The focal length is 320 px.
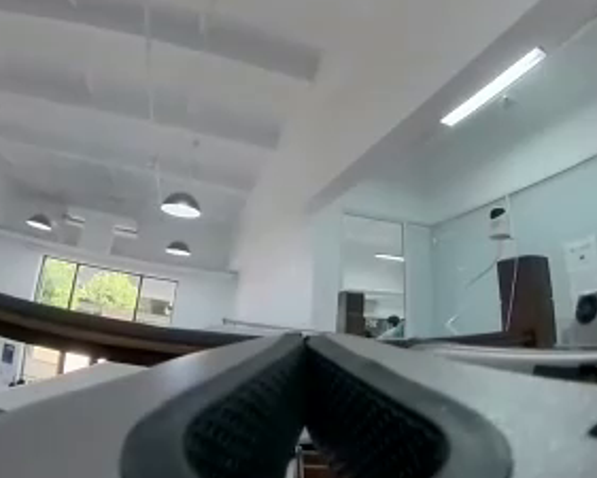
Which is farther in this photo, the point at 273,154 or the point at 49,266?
the point at 49,266

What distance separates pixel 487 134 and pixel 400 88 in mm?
2144

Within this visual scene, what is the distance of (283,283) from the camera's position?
4.410 m

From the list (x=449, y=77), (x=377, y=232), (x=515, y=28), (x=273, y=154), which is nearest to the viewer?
(x=515, y=28)

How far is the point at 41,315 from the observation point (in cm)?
51.9

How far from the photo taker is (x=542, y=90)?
2.425 meters

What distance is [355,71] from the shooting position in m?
2.443

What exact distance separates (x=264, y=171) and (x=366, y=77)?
355.1 centimetres

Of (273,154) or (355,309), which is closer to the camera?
(355,309)

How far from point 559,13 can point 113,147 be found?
6106mm

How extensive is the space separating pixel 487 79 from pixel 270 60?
2.632 m

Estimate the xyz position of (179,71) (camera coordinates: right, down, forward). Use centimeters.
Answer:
(-151.2, -205.7, 350.5)

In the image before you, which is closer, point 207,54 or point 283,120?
point 207,54

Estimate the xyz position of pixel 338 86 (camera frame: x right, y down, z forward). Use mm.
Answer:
(381, -1432, 2759)

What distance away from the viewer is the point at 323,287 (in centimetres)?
357.1

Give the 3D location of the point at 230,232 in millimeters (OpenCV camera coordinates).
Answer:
(-1583, -131, 7404)

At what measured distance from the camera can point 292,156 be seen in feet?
12.858

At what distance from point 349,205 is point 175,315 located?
4.840 meters

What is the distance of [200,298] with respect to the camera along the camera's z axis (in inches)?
277.38

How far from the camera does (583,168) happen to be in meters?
2.290

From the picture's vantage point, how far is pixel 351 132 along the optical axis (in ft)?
7.812

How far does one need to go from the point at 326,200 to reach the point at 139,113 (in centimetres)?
317.7

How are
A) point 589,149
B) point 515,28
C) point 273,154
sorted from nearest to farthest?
point 515,28, point 589,149, point 273,154
